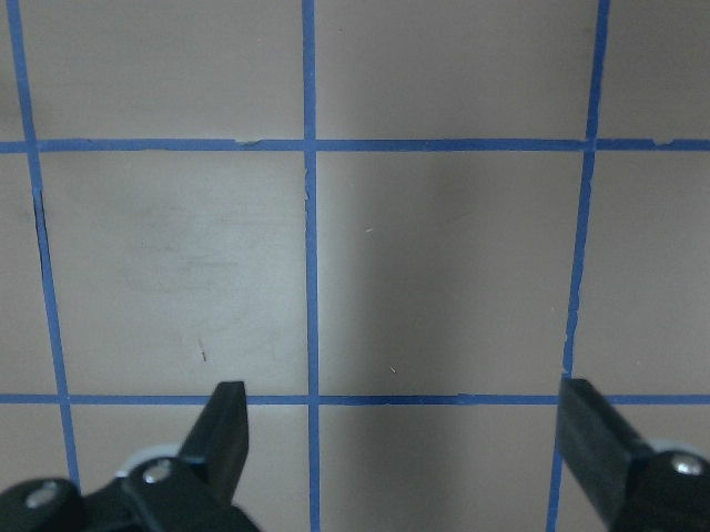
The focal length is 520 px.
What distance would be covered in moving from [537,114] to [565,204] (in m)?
0.082

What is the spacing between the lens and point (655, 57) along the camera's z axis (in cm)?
42.7

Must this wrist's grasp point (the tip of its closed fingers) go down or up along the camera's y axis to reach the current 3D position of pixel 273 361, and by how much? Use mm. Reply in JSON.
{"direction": "down", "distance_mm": 53}

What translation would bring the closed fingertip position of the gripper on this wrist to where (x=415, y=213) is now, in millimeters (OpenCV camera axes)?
(34, -83, 297)

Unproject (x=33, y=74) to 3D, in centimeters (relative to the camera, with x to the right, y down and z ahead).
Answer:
(-27.5, -15.8, 43.0)

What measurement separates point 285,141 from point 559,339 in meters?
0.307

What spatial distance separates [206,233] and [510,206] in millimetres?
269

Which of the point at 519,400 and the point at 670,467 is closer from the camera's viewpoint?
the point at 670,467

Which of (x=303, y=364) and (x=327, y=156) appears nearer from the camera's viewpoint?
(x=327, y=156)

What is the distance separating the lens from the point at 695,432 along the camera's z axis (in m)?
0.505

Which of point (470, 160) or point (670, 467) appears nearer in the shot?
point (670, 467)

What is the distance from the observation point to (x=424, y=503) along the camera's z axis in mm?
522

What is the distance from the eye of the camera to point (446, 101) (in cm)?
43.5

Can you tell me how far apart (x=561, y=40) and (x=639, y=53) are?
0.066 metres

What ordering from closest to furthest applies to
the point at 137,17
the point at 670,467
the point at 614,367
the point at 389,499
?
the point at 670,467
the point at 137,17
the point at 614,367
the point at 389,499

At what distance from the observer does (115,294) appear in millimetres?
473

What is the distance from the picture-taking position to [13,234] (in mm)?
460

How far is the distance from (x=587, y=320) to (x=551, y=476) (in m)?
0.164

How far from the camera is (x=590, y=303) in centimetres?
47.5

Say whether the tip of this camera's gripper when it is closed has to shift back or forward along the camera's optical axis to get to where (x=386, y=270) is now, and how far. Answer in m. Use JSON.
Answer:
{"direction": "forward", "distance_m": 0.309}

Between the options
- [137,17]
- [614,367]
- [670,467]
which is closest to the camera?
[670,467]

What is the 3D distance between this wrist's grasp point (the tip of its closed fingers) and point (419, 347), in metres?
0.330

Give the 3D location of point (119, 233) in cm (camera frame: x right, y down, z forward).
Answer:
(-21.7, -2.8, 46.0)

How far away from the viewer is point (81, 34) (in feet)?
1.388

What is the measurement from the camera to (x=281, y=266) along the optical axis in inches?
18.37

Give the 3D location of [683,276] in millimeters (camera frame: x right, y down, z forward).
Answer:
(290, 11, 470)

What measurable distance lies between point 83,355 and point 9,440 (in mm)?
124
